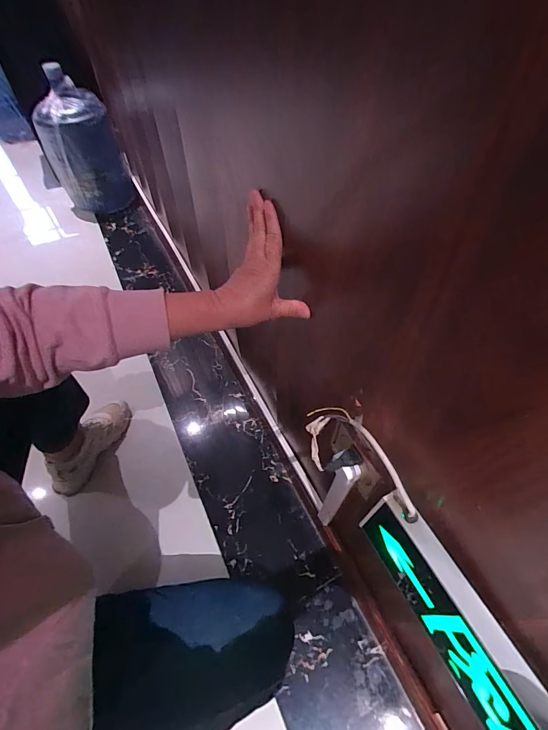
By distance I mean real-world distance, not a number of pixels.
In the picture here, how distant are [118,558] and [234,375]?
49.7 centimetres

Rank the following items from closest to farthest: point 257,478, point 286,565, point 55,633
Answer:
1. point 55,633
2. point 286,565
3. point 257,478

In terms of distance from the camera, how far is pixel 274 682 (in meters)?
0.464

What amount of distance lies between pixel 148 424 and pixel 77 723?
70.0cm

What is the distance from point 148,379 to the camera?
969mm

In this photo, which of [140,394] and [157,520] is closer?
[157,520]

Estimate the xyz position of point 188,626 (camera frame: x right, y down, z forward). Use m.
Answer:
(-0.113, 0.345, 0.456)

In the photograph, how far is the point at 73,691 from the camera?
0.235 meters

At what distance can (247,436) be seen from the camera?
0.868 meters

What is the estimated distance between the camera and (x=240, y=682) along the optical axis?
443 mm

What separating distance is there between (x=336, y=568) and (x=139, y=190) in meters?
1.533

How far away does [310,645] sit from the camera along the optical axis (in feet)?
2.038

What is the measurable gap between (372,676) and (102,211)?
5.406 feet

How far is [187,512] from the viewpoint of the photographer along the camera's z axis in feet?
2.499

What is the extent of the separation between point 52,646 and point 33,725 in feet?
0.127

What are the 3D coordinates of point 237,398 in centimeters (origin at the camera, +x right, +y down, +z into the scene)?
(-9.7, 9.1, 92.2)

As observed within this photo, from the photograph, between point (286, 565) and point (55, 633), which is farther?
point (286, 565)

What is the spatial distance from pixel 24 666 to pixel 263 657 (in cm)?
35.8

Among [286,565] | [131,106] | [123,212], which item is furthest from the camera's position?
[123,212]

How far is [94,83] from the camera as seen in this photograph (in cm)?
129.3

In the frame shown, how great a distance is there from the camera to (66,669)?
23.4cm

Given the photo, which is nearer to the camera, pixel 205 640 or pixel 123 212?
pixel 205 640

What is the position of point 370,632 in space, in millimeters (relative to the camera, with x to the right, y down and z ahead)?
(176, 489, 631)
